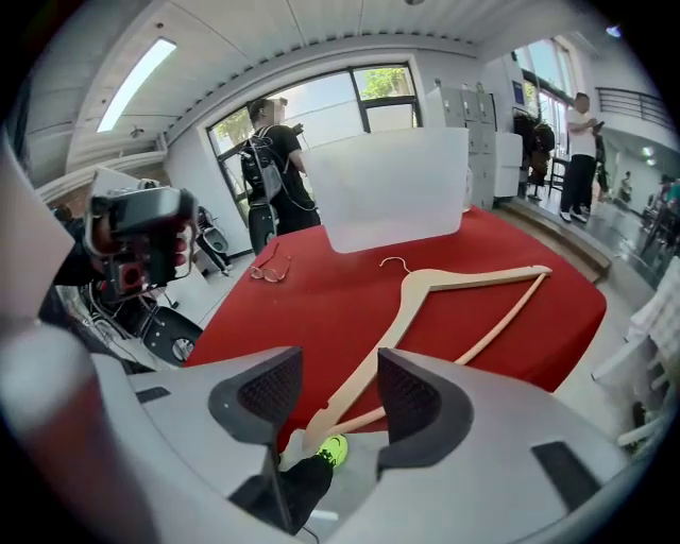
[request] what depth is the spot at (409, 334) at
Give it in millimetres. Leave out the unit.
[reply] 192
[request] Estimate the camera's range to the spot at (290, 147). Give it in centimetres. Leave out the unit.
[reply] 90.1
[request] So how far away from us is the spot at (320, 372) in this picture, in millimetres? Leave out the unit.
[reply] 184
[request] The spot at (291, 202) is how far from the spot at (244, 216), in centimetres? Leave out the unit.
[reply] 258.2
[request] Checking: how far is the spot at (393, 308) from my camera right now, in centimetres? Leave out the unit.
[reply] 23.7
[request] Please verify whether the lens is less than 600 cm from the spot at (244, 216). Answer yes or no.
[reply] Yes.
